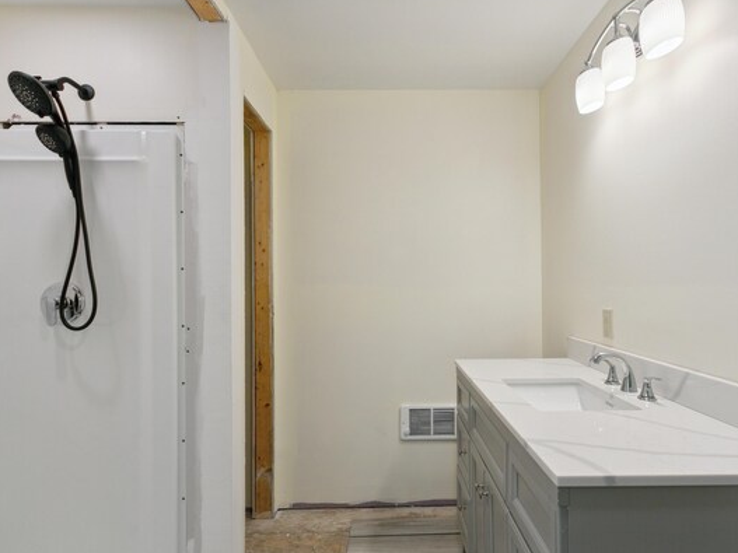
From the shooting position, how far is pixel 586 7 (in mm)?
1832

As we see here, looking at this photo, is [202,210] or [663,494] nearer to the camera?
[663,494]

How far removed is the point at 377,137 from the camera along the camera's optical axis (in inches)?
103

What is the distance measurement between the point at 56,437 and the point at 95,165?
969 mm

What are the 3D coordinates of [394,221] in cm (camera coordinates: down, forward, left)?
(-31, 260, -15)

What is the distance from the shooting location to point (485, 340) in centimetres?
257

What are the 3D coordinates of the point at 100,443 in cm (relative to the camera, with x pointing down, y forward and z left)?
(59, 170, 95)

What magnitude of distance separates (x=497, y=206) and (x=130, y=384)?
1.97 meters

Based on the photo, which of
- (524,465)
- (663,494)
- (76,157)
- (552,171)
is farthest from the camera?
(552,171)

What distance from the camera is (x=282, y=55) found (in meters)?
2.28

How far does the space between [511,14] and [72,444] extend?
2.36 m

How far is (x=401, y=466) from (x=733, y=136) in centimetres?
217

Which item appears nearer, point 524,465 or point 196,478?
point 524,465

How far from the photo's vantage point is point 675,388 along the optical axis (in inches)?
51.9

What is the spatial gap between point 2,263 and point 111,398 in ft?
1.96

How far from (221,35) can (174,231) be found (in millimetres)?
806

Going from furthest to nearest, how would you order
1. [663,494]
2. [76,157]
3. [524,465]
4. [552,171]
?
1. [552,171]
2. [76,157]
3. [524,465]
4. [663,494]

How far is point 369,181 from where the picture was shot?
2.61 meters

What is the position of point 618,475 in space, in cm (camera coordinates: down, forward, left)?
(37, 83, -47)

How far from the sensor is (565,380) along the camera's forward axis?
67.8 inches

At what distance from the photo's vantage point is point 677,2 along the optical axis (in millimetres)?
1215

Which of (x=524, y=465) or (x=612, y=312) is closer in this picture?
(x=524, y=465)

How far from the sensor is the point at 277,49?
2.23m
